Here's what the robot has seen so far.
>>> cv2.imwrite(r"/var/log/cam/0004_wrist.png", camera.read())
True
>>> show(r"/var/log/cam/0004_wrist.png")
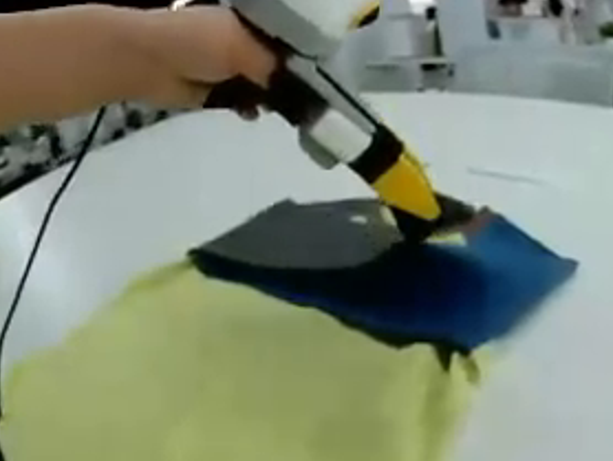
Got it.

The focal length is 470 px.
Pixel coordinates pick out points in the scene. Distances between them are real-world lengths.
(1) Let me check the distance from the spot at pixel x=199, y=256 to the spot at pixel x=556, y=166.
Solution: 43.8 cm
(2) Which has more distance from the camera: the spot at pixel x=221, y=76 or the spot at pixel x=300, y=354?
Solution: the spot at pixel x=300, y=354
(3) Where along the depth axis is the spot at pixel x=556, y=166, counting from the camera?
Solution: 53.0 cm
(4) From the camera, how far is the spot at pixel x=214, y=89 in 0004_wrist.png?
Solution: 27.2 cm
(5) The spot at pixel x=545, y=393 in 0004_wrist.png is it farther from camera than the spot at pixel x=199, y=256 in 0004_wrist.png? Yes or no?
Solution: no
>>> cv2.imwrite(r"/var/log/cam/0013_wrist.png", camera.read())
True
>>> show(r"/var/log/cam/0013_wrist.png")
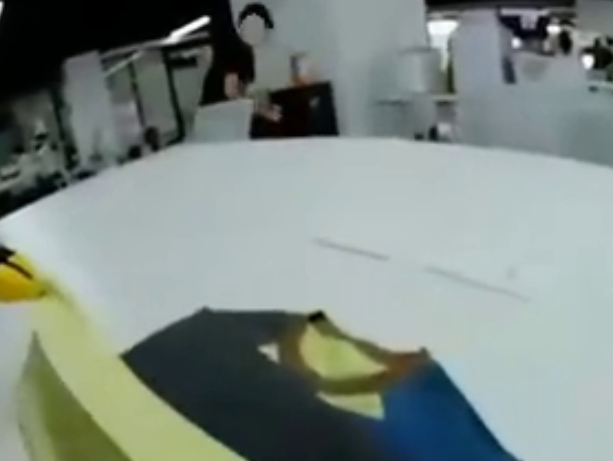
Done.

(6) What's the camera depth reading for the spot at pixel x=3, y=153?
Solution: 465.2 cm
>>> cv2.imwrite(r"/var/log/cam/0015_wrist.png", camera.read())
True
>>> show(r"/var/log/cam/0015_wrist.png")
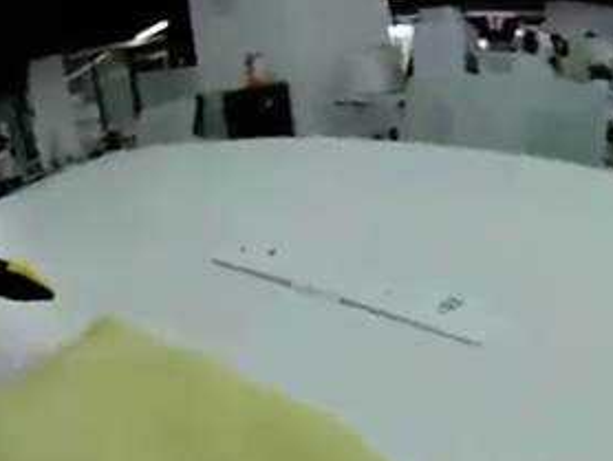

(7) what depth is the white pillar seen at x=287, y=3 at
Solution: 272.6 cm
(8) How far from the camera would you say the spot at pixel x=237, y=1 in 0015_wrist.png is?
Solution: 299.1 cm
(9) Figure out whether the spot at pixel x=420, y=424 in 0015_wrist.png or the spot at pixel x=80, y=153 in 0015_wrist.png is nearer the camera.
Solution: the spot at pixel x=420, y=424 in 0015_wrist.png
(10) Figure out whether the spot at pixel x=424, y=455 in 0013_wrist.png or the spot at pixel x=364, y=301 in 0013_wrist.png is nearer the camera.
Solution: the spot at pixel x=424, y=455 in 0013_wrist.png
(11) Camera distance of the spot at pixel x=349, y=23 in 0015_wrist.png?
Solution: 304.3 cm
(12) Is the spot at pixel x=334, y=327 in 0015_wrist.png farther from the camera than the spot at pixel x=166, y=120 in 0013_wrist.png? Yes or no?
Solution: no
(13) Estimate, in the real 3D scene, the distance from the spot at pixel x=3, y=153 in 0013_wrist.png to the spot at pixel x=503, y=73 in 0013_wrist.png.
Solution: 512.5 cm
